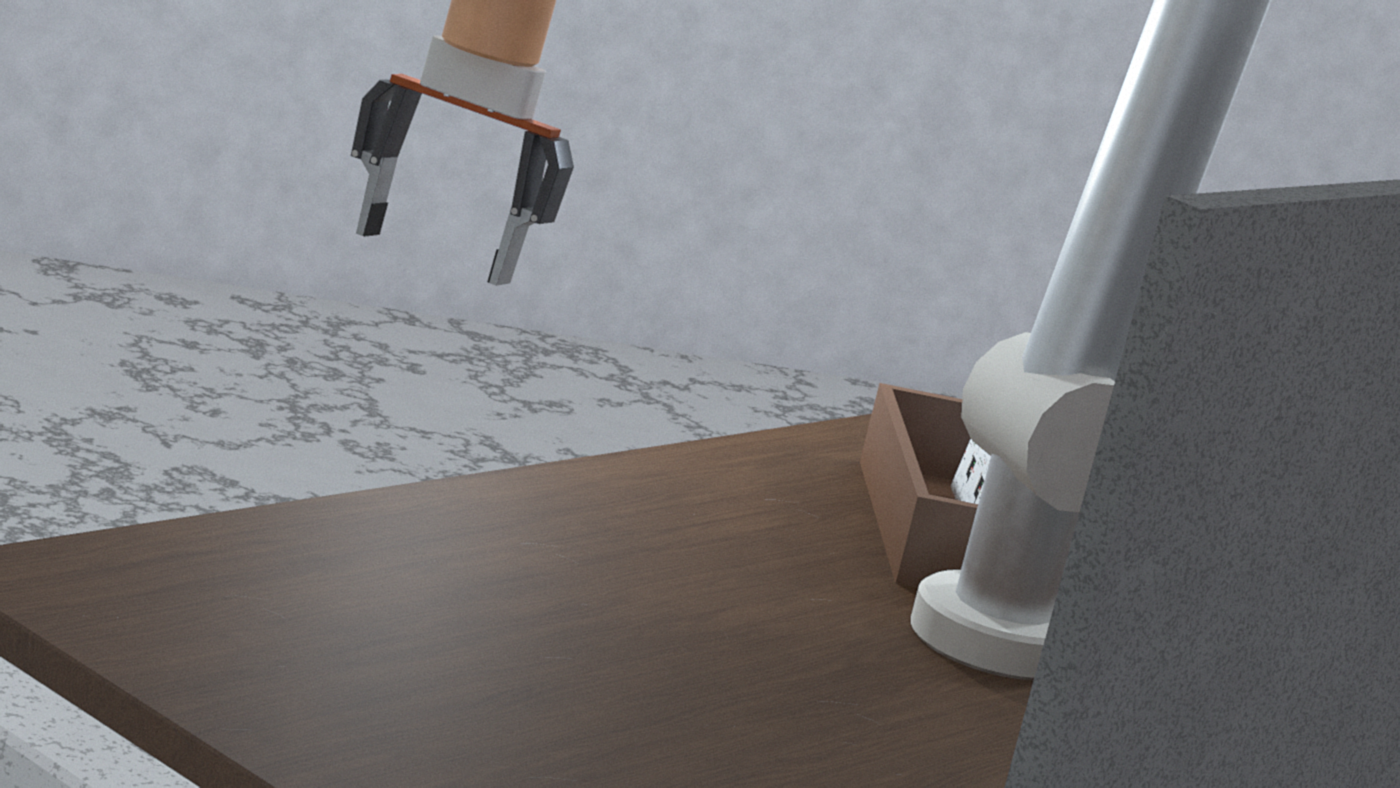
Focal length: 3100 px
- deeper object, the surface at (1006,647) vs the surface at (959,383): surface at (959,383)
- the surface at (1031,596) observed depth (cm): 233
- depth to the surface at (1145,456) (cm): 146
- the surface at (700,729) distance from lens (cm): 210
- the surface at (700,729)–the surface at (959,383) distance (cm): 410
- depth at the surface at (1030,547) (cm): 232
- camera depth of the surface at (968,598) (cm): 235
